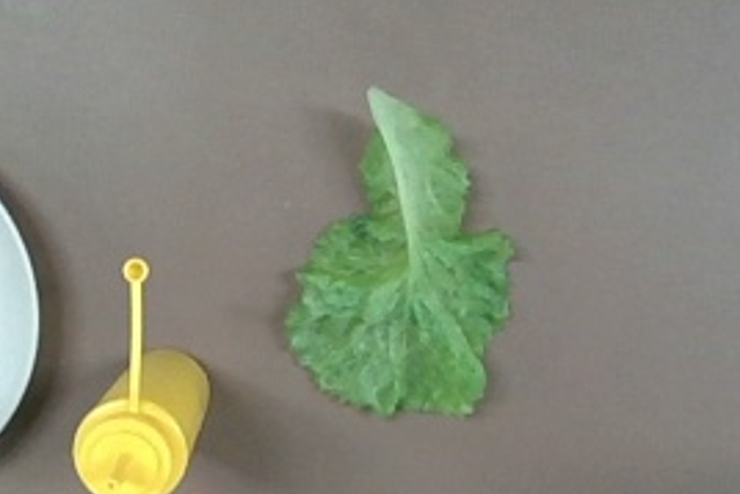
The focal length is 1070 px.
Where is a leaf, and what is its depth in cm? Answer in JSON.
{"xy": [398, 310], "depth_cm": 55.8}
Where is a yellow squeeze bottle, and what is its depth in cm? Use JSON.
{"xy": [136, 437], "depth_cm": 43.7}
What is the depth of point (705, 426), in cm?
59.0
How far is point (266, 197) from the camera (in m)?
0.568
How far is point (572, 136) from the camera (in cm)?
56.2
